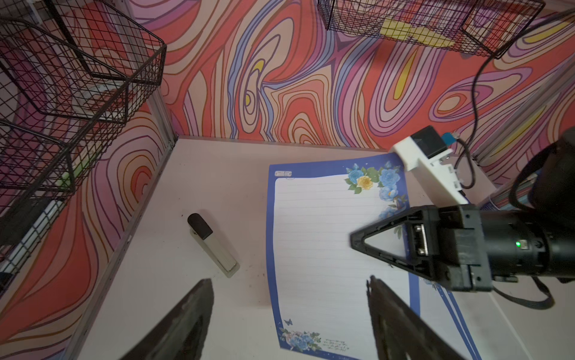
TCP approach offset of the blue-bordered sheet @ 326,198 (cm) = 13.3
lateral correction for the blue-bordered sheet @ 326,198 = right
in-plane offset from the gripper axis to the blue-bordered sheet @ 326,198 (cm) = right: 4.3, down: 3.6
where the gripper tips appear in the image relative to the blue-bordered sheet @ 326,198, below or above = below
